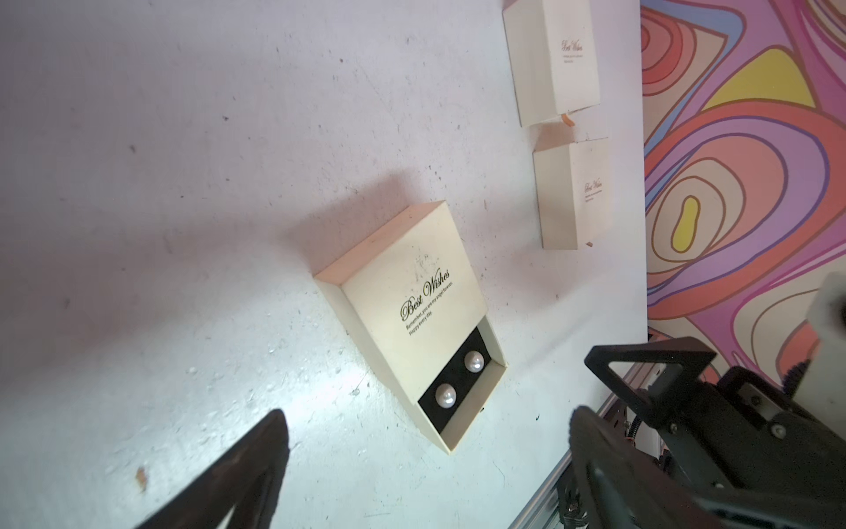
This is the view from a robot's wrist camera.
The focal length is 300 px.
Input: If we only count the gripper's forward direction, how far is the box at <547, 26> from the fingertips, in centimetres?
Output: Approx. 22.7 cm.
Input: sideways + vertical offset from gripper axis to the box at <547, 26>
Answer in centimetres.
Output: Right 9.8 cm and up 13.7 cm.
